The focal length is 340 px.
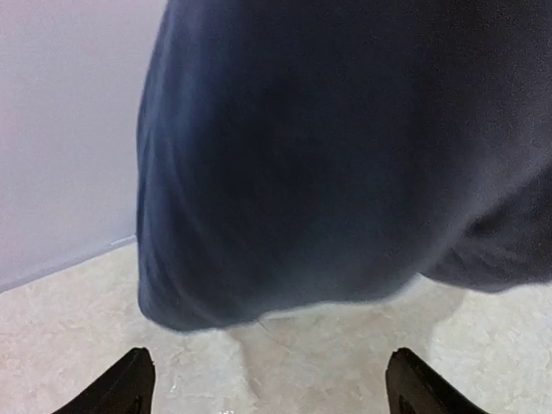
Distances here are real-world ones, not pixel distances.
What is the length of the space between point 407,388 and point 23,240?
552mm

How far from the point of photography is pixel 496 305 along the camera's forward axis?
15.52 inches

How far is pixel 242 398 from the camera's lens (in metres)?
0.33

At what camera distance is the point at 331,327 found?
396mm

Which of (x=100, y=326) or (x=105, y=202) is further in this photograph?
(x=105, y=202)

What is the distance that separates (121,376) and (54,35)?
0.40m

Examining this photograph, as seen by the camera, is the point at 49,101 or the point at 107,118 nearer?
the point at 49,101

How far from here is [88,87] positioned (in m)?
0.37

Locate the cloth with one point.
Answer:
(351, 131)

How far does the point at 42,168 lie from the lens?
390mm

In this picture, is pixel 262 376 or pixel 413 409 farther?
pixel 262 376

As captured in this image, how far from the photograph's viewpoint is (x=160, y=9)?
1.171ft

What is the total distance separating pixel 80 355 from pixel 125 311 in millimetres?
88

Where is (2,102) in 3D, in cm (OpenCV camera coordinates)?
(-33.9, -12.7, 31.2)

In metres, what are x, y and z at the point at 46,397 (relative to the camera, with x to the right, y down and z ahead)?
(-0.281, 0.239, 0.308)

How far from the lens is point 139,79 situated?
1.304 feet

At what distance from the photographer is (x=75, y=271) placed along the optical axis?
0.46 meters

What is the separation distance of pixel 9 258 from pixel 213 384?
1.266 feet
